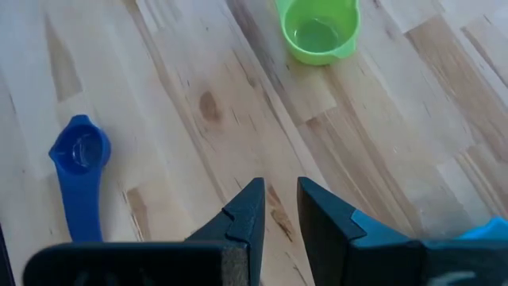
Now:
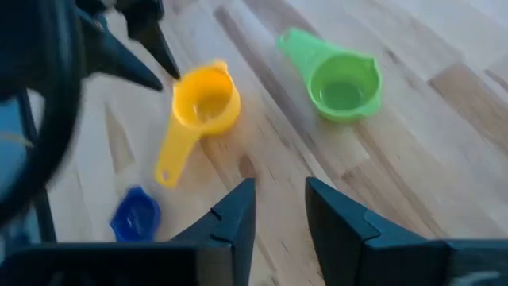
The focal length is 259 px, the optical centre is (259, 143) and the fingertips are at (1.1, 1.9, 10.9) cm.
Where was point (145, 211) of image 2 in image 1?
[92, 144]
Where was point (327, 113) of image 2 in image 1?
[299, 54]
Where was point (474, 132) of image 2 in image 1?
[439, 89]
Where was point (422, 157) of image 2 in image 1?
[387, 109]
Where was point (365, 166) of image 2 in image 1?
[331, 114]
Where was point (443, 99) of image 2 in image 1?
[417, 52]
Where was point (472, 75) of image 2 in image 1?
[448, 32]
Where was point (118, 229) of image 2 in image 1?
[59, 160]
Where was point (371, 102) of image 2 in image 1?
[346, 45]
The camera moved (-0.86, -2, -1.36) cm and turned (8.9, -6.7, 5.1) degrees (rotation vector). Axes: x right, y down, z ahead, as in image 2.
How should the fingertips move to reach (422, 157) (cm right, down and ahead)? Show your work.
In image 1: (387, 109)
Lens distortion: small
With the camera's turn undone = (387, 109) rotated by (-8.9, 6.7, -5.1) degrees = (423, 135)
Shift in y = 135 - 157 = -22 px
Pixels from centre = 135 - 143 = -8 px
Depth = (focal length * move down - pixels from centre * move ahead) / shift = (259 * (-2) - (-8) * (-1.36)) / (-22) = (-518 - 10.88) / (-22) = -528.88 / (-22) = 24.0 cm
Right of the camera ≈ 15.3 cm
Down from the camera ≈ 1.3 cm
Offset = (right, down, depth) - fingertips = (15.3, 1.3, 24.0) - (1.1, 1.9, 10.9) = (14.2, -0.6, 13.1) cm
Is that point where the fingertips would close? no
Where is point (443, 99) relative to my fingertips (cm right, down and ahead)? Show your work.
In image 1: (417, 52)
Lens distortion: small
With the camera's turn undone = (417, 52) rotated by (-8.9, 6.7, -5.1) degrees = (445, 75)
Shift in y = 75 - 99 = -24 px
Pixels from centre = 75 - 143 = -68 px
Depth = (focal length * move down - pixels from centre * move ahead) / shift = (259 * (-2) - (-68) * (-1.36)) / (-24) = (-518 - 92.48) / (-24) = -610.48 / (-24) = 25.4 cm
Right of the camera ≈ 18.3 cm
Down from the camera ≈ -4.4 cm
Offset = (right, down, depth) - fingertips = (18.3, -4.4, 25.4) - (1.1, 1.9, 10.9) = (17.2, -6.3, 14.5) cm
Is that point where the fingertips would close? no
